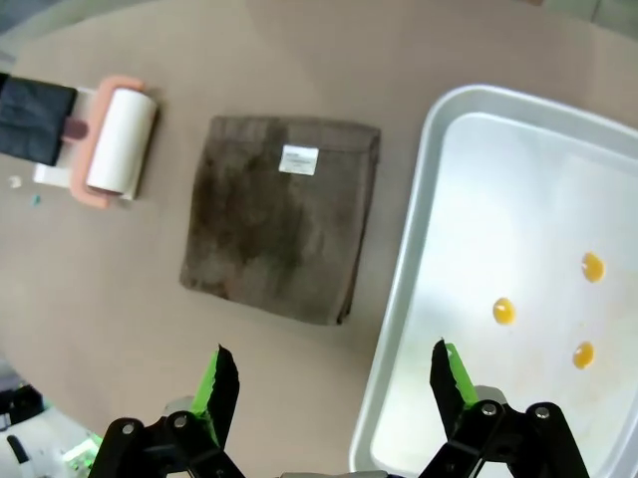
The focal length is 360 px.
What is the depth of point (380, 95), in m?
0.294
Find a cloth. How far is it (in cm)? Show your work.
Pixel: (280, 229)
Opposite edges: (259, 309), (297, 117)
Size in pixels = √((297 - 259)² + (309 - 117)²) = 196 px
Physical size ≈ 17.2 cm
Depth = focal length × physical size / size in pixels = 360 × 17.2 / 196 = 31.6 cm
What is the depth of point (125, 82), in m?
0.315
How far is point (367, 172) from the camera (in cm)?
28.7
